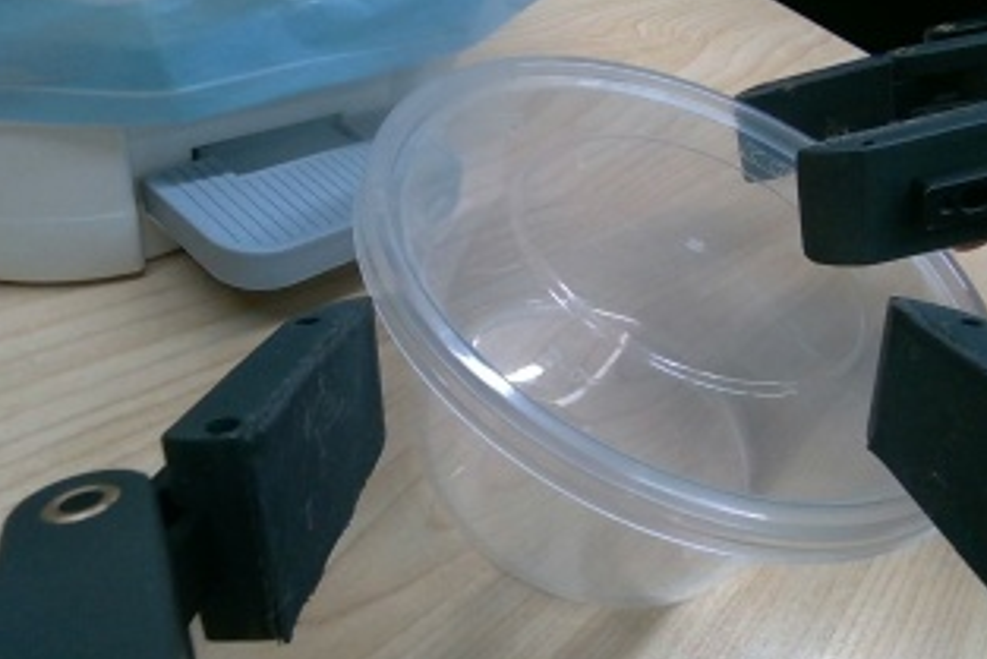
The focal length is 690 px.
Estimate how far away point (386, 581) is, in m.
0.130
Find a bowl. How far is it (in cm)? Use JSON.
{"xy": [638, 348], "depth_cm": 18.2}
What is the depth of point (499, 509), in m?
0.139
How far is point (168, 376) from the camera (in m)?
0.147
